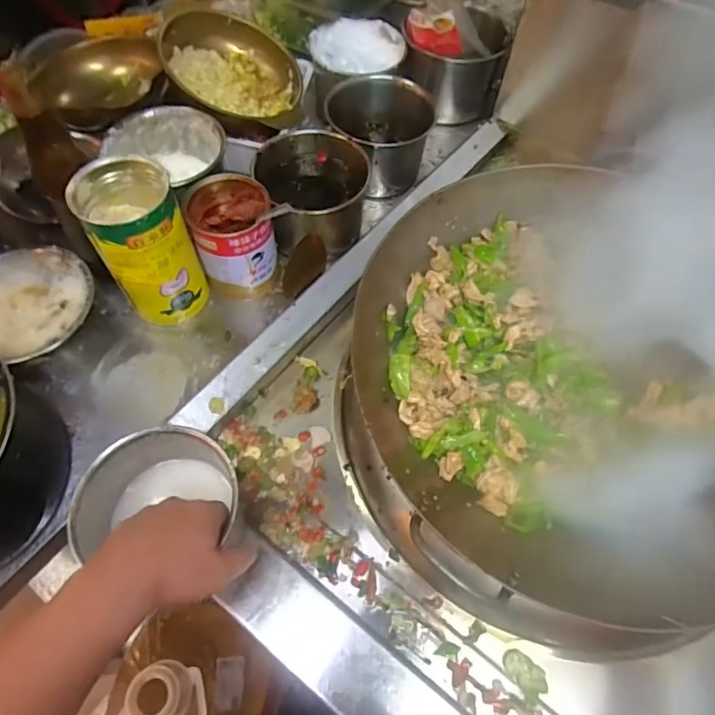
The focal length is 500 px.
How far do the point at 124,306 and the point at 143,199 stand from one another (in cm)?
15.6

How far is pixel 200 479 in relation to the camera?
49.1 centimetres

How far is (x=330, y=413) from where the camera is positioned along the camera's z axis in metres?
0.631

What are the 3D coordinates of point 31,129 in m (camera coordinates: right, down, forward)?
(-0.311, -0.217, 0.477)

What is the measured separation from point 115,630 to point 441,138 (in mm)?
808

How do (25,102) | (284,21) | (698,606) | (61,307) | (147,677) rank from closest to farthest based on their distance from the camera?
(698,606)
(25,102)
(61,307)
(147,677)
(284,21)

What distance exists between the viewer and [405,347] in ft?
1.823

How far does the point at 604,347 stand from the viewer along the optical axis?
0.563m

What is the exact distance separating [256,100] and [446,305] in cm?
45.0

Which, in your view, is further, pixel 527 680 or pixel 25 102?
pixel 527 680

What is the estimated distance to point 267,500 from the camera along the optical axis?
58.3 cm

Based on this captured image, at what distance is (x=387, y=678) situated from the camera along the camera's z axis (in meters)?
0.456

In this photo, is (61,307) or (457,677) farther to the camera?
(61,307)

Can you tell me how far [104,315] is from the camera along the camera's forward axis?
25.85 inches

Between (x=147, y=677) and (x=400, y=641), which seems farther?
(x=147, y=677)

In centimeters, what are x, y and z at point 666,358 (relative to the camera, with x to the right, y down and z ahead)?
(31.4, 0.1, 50.9)

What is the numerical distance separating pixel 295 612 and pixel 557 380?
1.190ft

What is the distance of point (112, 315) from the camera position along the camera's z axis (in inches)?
25.86

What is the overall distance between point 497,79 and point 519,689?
821 mm

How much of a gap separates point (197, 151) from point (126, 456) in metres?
0.468

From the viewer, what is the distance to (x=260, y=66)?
0.769m

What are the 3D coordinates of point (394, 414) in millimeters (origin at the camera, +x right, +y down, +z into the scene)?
(39, 60, 525)

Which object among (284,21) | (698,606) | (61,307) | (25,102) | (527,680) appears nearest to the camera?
(698,606)
